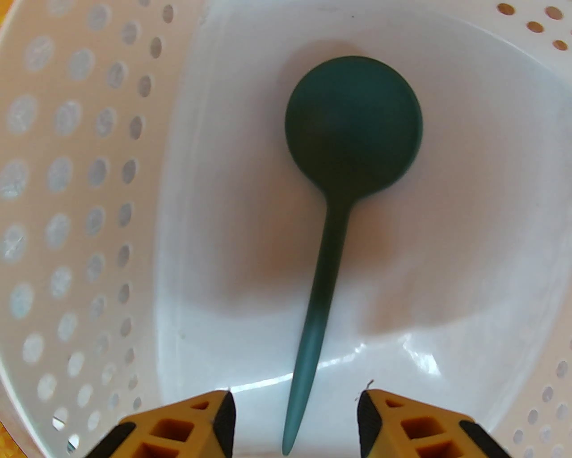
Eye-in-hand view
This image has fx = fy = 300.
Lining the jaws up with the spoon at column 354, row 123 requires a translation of two centimetres to the right and eight centimetres up.
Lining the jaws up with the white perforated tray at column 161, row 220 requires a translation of five centimetres to the left and four centimetres up.
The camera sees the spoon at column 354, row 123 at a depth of eight centimetres.
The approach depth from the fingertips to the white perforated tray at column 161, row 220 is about five centimetres.
